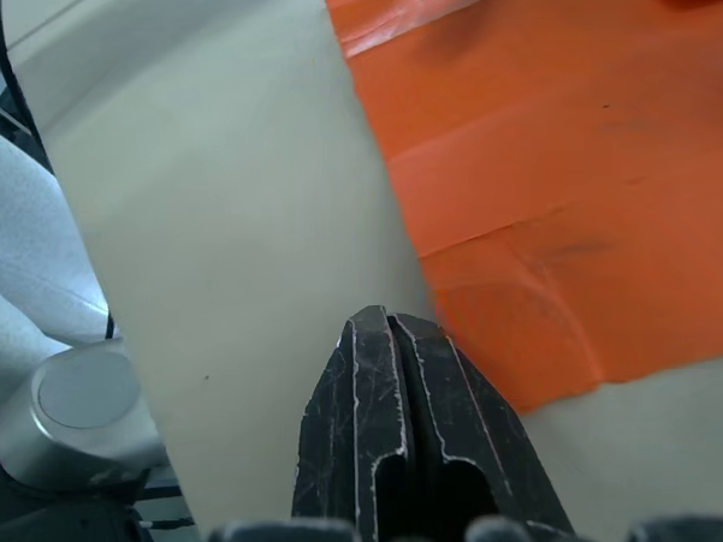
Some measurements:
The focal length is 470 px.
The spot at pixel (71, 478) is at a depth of 27 cm.
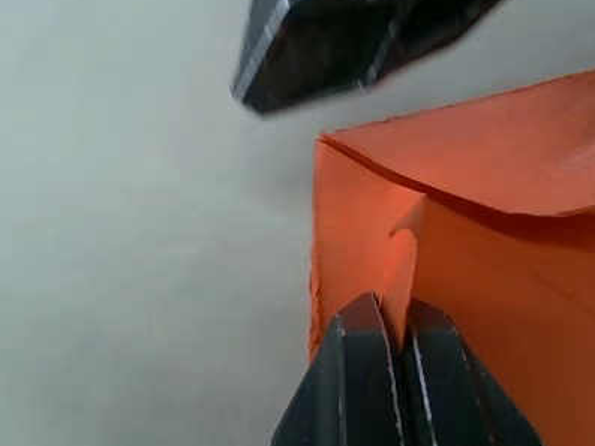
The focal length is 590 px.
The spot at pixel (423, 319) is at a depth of 8 cm.
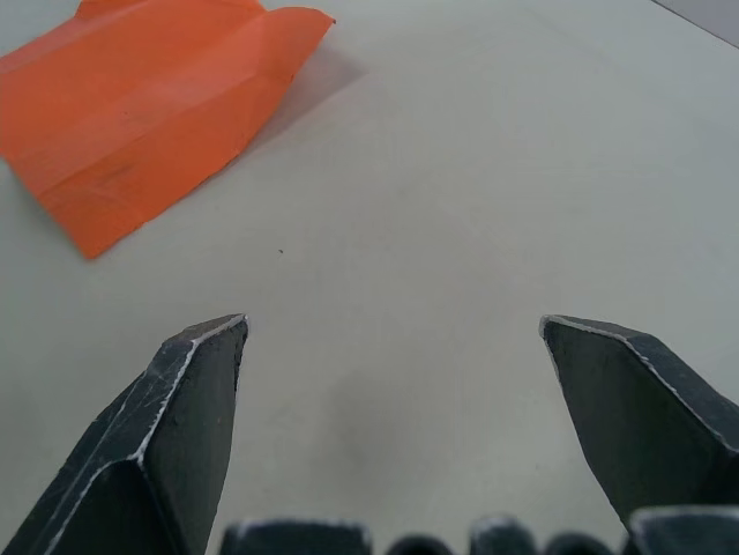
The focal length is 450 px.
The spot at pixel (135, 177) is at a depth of 19 cm.
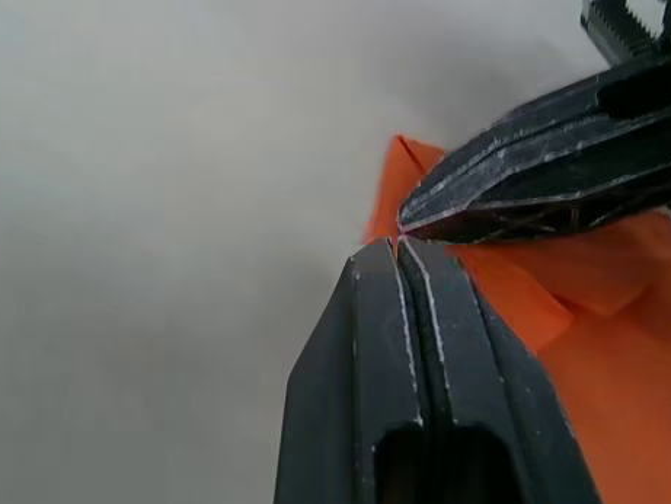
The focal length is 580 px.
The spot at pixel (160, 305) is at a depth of 13 cm.
